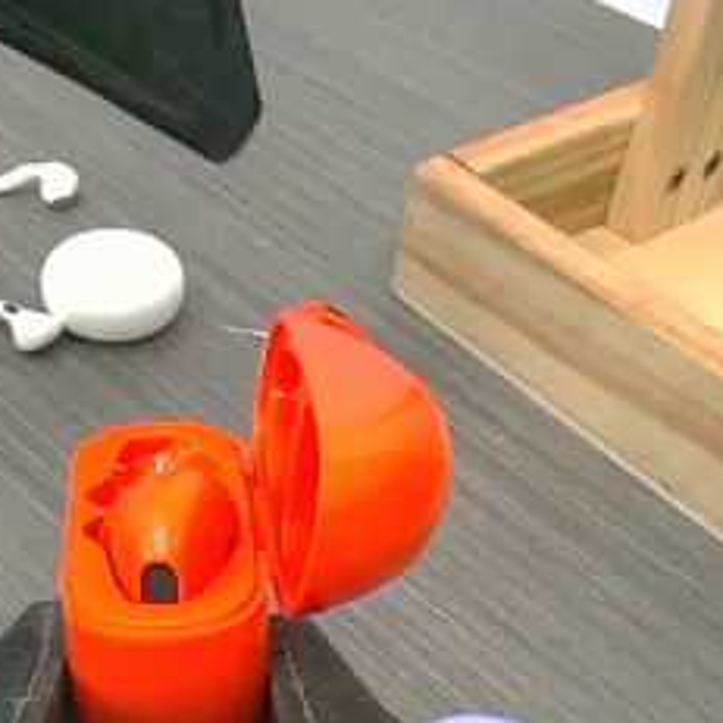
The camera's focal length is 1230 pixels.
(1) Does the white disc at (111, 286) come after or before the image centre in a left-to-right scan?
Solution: before
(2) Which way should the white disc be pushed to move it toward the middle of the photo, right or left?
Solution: right
